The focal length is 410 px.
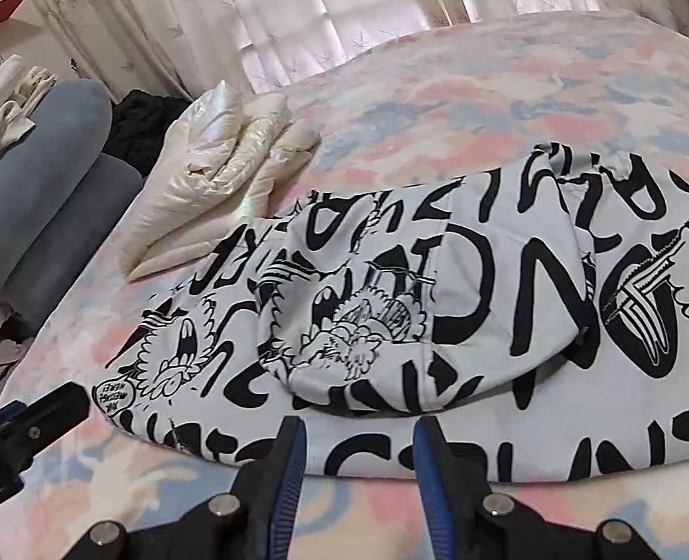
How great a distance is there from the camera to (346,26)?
1230 mm

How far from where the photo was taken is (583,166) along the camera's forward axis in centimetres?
34.0

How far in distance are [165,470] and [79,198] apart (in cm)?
92.3

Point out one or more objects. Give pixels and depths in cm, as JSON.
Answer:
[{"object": "folded cream puffer jacket", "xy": [219, 164], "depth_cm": 53.9}, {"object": "pastel bed cover", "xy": [656, 529], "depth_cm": 12.3}]

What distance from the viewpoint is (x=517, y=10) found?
41.38 inches

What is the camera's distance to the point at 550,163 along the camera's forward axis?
1.079 ft

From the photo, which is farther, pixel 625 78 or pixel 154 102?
pixel 154 102

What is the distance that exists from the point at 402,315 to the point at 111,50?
1.734 meters

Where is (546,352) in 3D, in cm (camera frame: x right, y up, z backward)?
(11.5, -3.9, -20.7)

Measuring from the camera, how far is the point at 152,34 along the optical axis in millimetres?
1216

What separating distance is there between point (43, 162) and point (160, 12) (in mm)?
816

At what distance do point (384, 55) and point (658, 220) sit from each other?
3.413 feet

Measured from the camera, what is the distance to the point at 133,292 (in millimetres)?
587

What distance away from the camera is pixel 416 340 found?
0.254 metres

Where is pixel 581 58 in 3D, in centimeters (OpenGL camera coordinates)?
(43.5, 43.4, -58.9)

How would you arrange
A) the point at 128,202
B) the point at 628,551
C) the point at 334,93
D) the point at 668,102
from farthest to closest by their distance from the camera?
1. the point at 128,202
2. the point at 334,93
3. the point at 668,102
4. the point at 628,551

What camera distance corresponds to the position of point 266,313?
0.334 meters

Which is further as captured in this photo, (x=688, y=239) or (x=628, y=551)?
(x=688, y=239)
